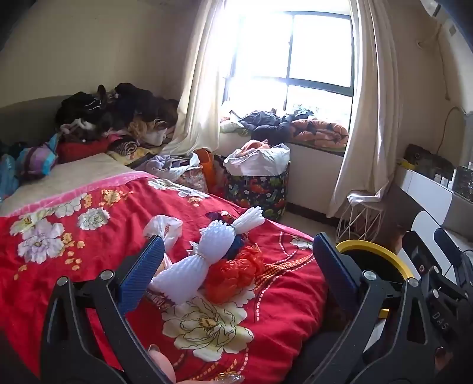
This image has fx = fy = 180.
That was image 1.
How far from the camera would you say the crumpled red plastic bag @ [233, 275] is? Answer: 257 mm
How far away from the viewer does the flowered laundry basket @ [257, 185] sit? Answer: 1292 mm
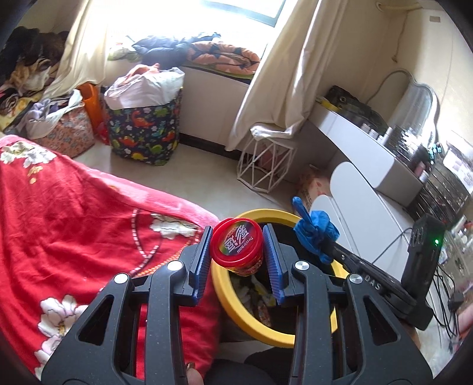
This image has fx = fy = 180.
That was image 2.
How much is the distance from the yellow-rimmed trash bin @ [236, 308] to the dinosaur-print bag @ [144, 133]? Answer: 1051 mm
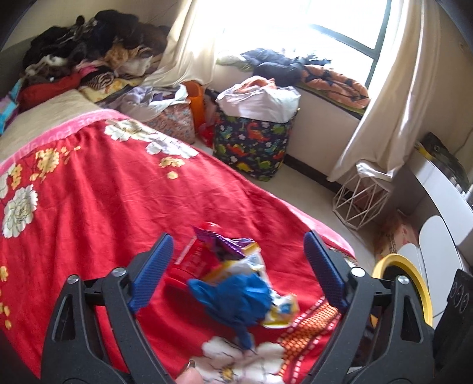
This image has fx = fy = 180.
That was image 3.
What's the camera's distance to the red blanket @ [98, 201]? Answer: 214 mm
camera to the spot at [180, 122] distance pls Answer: 1175 mm
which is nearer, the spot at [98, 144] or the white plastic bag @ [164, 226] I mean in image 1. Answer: the white plastic bag @ [164, 226]
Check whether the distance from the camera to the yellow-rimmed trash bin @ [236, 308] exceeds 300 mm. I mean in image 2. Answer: no
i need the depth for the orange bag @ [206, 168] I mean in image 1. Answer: 1700 mm
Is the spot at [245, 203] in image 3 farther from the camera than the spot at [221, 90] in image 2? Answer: no
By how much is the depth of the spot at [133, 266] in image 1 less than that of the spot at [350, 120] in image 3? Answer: 988 mm
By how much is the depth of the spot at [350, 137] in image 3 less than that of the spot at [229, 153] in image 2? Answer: 388 mm
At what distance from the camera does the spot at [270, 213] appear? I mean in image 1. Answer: 1377 mm
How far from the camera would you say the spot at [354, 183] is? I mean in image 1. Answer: 1195 mm
